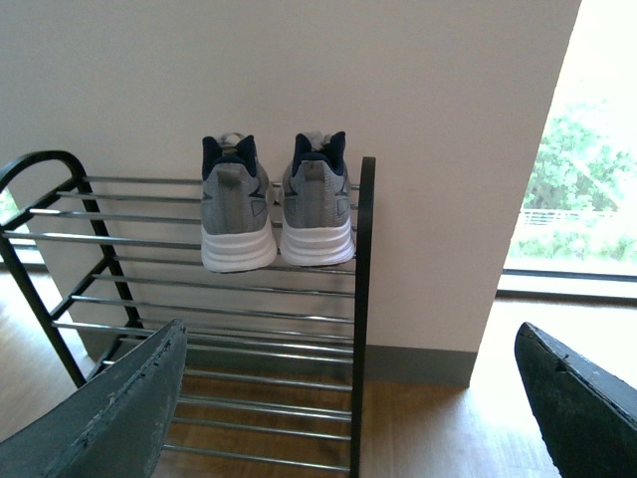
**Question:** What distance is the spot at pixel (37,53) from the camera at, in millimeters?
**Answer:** 562 mm from the camera.

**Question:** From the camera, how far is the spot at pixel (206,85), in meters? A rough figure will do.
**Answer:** Its depth is about 0.56 m.

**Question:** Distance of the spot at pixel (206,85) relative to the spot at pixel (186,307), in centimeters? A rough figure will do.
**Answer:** My estimate is 45 cm.

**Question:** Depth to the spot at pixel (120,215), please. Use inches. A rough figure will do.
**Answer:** Looks like 27 in.

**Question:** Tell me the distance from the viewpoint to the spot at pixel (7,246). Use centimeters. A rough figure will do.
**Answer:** Roughly 52 cm from the viewpoint.

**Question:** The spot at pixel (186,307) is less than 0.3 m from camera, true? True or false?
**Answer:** False.

